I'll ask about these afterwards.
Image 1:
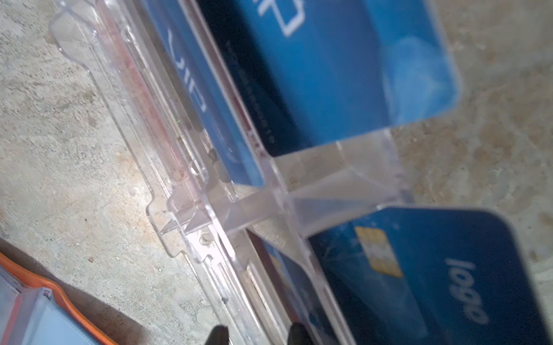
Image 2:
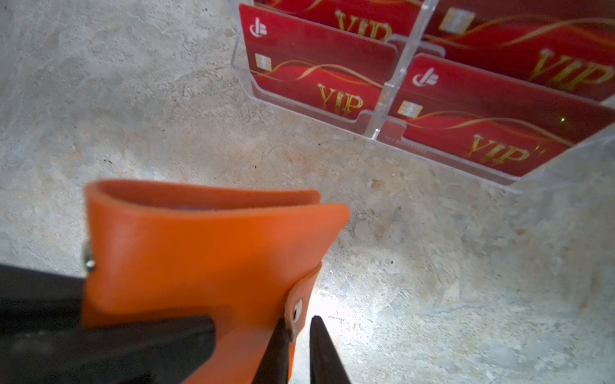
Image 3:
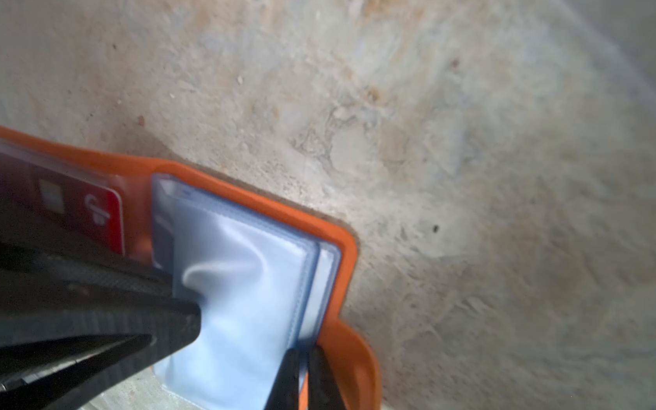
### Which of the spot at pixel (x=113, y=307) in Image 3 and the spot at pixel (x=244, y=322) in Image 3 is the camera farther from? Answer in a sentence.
The spot at pixel (x=244, y=322) in Image 3 is more distant.

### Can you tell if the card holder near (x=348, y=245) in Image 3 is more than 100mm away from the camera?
No

